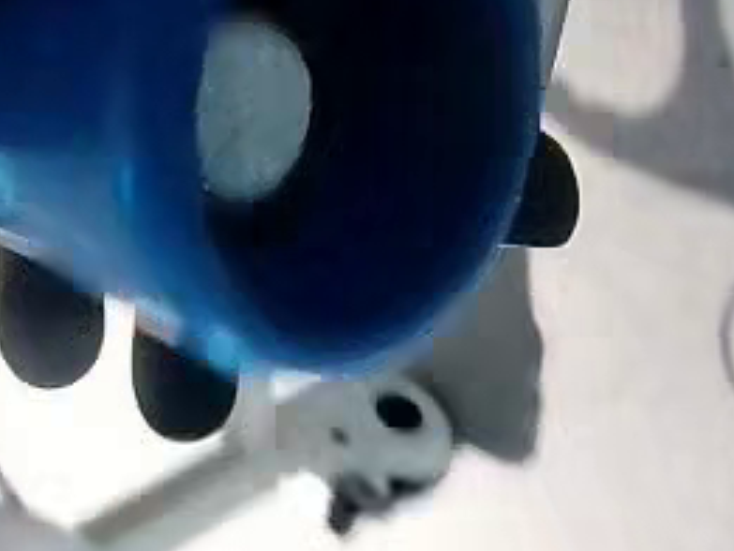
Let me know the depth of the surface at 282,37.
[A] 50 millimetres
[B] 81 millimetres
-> B
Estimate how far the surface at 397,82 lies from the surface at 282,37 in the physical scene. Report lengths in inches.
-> 0.5 inches
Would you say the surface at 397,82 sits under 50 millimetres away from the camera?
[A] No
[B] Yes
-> A
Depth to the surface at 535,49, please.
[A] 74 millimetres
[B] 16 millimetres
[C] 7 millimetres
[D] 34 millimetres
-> A
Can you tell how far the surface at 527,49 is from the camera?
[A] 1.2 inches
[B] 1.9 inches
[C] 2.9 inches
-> C
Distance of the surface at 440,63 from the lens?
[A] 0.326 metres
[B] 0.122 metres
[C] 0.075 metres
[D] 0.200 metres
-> C
